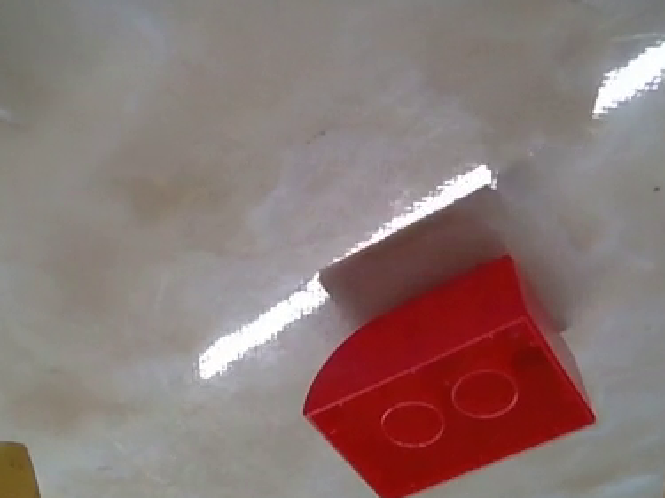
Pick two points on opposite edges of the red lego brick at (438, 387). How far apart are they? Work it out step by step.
Real size ≈ 3.5 cm
Opposite edges: (399, 308), (478, 467)
Size in pixels = √((478 − 399)² + (467 − 308)²) = 178 px
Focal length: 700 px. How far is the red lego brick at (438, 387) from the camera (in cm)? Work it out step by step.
Distance from the camera = focal length × real size ÷ size in pixels = 700 × 3.5 ÷ 178 = 13.8 cm
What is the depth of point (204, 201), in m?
0.139
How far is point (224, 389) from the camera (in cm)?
16.4
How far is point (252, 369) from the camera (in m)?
0.161
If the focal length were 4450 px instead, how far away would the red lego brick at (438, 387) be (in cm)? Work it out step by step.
Distance from the camera = focal length × real size ÷ size in pixels = 4450 × 3.5 ÷ 178 = 87.5 cm
